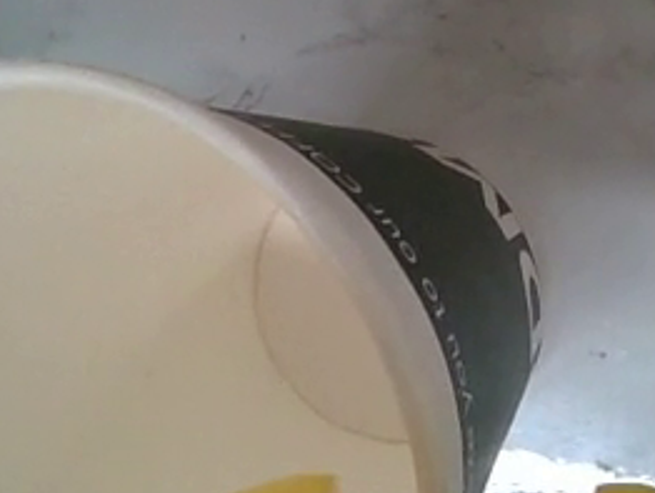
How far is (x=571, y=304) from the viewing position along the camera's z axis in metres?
0.19

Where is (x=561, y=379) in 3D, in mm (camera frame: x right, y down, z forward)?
(46, 26, 195)

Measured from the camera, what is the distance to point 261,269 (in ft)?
0.71

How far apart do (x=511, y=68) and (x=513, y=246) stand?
39 millimetres

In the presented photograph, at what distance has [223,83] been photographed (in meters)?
0.22

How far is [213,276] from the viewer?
0.20 meters

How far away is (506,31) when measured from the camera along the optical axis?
0.623 feet

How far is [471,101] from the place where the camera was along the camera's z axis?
195 mm

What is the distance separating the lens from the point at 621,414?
0.19 metres

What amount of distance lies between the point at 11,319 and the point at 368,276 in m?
0.07

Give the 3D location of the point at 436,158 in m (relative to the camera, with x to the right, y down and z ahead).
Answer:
(0.020, -0.016, 0.180)

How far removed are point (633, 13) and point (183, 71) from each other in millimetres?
99

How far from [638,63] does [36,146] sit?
0.11 meters

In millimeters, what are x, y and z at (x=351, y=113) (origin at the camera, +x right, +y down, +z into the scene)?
(5, -28, 206)

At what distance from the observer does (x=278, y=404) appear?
212 millimetres

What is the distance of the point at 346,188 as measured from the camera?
0.11 m

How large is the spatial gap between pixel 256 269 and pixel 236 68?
0.04 metres
